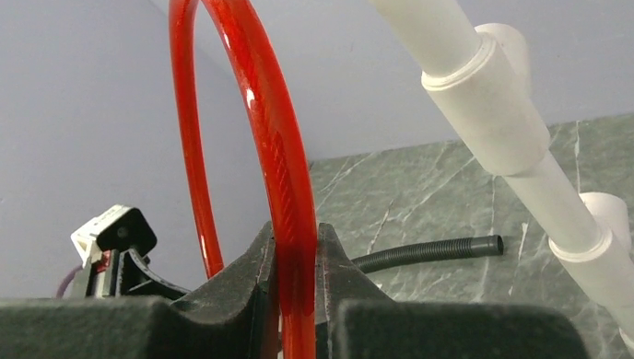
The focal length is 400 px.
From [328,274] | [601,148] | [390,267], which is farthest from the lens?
[390,267]

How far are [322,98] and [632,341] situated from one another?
571 mm

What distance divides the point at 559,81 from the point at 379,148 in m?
0.35

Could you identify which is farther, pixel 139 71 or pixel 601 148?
pixel 139 71

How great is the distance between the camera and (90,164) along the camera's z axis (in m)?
0.66

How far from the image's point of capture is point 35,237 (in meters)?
0.60

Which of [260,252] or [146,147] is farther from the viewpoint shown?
[146,147]

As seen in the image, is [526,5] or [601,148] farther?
[601,148]

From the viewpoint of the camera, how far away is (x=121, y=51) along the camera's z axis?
0.70m

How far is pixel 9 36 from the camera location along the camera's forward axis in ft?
1.99

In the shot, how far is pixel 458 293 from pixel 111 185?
1.873ft

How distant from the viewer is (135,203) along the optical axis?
699mm

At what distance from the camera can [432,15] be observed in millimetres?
146

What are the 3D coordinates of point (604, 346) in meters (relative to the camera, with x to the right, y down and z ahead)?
(0.254, 0.148, 0.350)

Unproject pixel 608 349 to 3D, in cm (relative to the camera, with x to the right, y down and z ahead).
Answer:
(25.6, 14.9, 34.6)

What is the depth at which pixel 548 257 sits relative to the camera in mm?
432

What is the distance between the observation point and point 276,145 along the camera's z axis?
0.10 m

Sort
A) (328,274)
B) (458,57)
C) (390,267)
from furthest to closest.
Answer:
(390,267), (458,57), (328,274)

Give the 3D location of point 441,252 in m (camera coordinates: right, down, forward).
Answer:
(0.159, 0.093, 0.509)

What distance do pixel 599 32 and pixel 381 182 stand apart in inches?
14.89

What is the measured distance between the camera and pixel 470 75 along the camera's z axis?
155mm

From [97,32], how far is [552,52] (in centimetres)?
69.7

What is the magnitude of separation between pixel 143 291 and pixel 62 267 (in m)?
0.48
